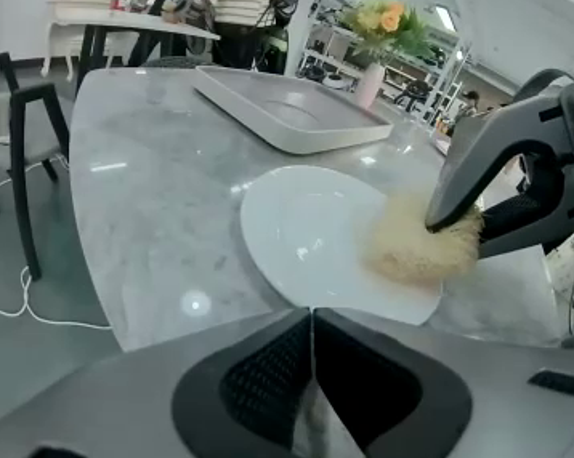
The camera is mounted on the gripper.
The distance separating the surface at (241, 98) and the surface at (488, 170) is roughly 247 mm.
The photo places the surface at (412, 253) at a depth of 138 mm.
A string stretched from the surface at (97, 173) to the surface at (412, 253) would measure 215 mm.
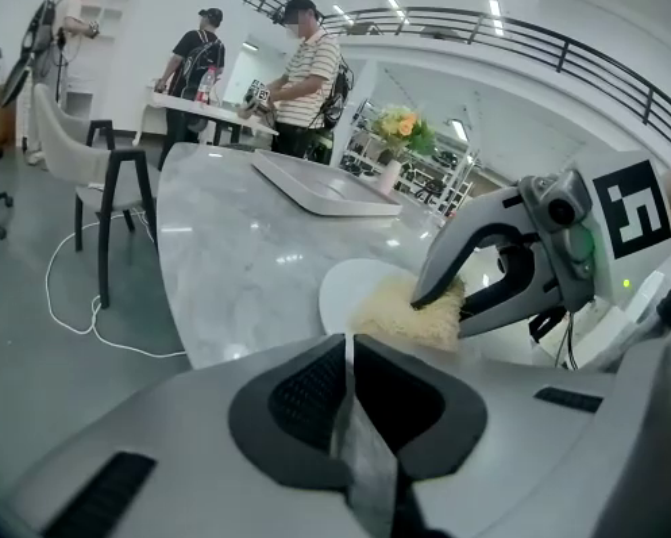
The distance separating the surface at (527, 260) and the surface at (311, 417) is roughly 158 mm.
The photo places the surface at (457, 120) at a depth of 2910 mm.
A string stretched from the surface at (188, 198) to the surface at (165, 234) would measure 73 mm.
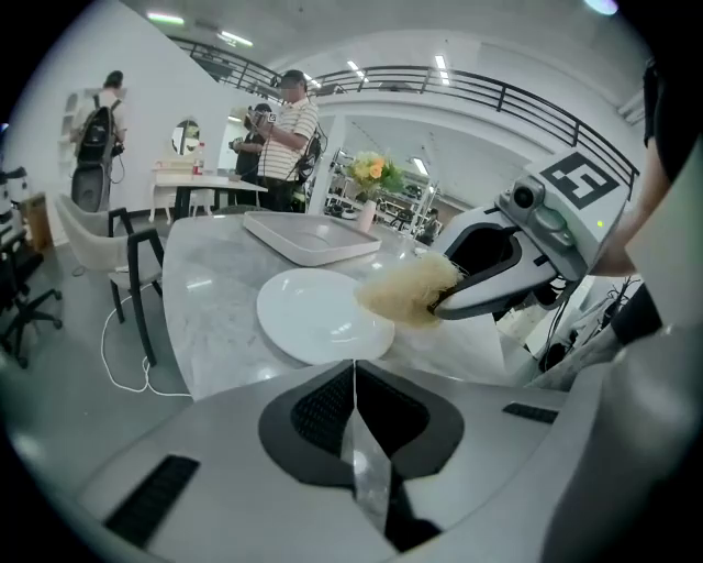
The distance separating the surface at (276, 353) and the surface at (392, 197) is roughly 3063 mm.
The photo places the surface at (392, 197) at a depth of 2684 mm.
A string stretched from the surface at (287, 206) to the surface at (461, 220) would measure 1416 mm.
